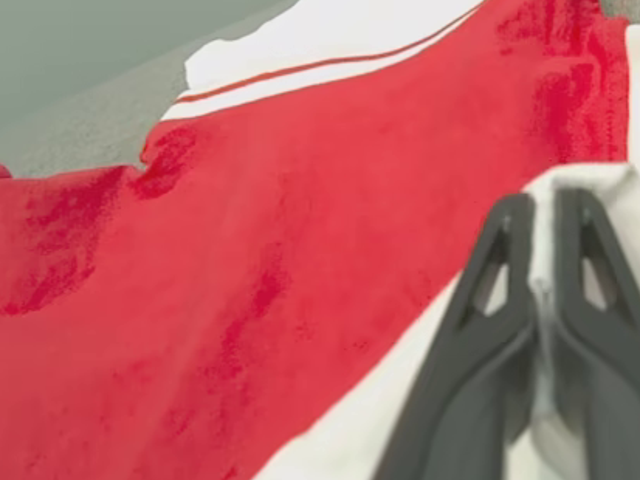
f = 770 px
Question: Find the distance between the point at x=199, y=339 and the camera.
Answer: Estimated at 21.1 cm.

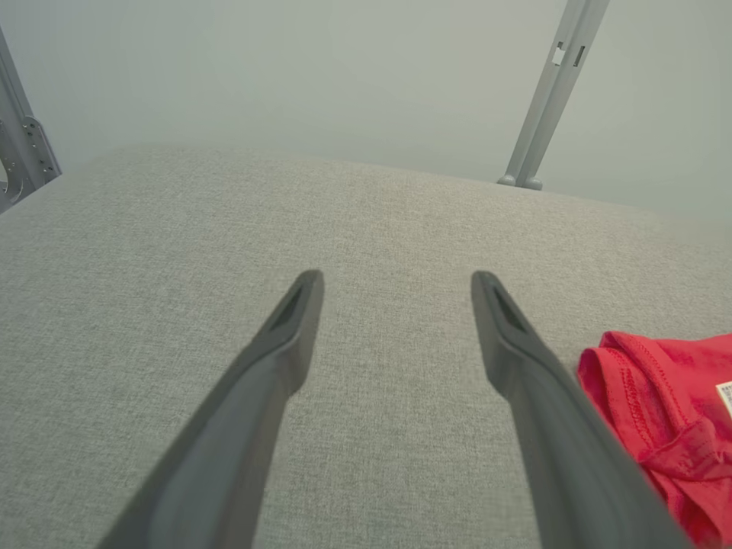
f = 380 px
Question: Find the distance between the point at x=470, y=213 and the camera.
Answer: Estimated at 36.5 cm.

